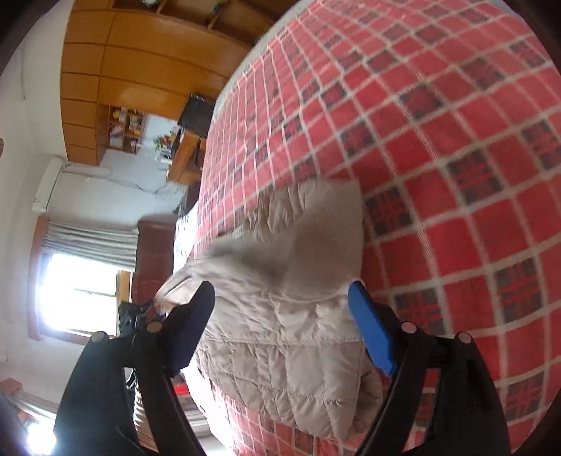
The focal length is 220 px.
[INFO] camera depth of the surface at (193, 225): 2.0 meters
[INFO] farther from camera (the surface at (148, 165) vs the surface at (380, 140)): the surface at (148, 165)
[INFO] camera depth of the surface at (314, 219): 0.2 meters
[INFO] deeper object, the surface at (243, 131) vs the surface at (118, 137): the surface at (118, 137)
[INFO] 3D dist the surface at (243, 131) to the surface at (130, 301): 2.6 meters
